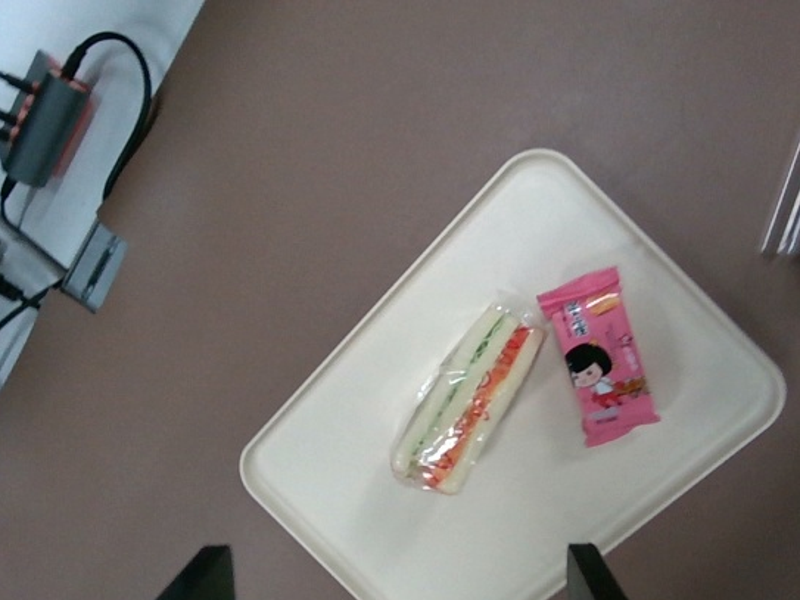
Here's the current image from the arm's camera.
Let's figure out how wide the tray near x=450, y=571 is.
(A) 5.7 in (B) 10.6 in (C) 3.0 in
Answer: B
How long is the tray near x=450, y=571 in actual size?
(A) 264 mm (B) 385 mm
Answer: B
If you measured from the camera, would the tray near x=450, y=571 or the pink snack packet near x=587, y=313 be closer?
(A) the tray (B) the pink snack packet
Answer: B
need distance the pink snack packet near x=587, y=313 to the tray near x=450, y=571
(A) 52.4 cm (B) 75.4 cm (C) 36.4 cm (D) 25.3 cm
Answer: D
